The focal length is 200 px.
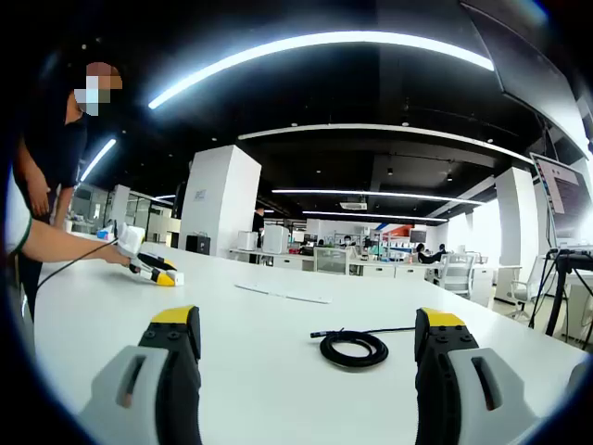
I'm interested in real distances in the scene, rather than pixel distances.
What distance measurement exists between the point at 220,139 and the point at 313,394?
3818 millimetres

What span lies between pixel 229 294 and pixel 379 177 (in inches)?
184.78

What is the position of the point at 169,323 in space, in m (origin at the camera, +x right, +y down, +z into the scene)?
(-0.078, 0.054, 0.079)

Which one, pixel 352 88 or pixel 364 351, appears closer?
pixel 364 351

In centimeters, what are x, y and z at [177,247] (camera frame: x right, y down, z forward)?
(-254.5, 39.3, 320.9)

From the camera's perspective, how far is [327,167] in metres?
4.389

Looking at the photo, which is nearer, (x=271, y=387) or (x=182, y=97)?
(x=271, y=387)

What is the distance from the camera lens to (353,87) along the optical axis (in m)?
2.102

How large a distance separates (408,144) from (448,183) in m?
2.343

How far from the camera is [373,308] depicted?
447mm

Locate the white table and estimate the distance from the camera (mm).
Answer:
(278, 371), 171 mm

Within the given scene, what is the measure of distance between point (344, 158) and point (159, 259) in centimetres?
401.3

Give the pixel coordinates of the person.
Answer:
(51,152)

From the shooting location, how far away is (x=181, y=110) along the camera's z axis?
7.599 feet

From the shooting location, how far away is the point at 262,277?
78.4 centimetres

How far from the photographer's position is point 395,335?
27.5 cm

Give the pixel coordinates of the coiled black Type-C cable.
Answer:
[353,348]

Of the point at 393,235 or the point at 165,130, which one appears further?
the point at 393,235

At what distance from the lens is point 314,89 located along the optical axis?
221.4cm

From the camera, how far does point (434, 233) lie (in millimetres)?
5656
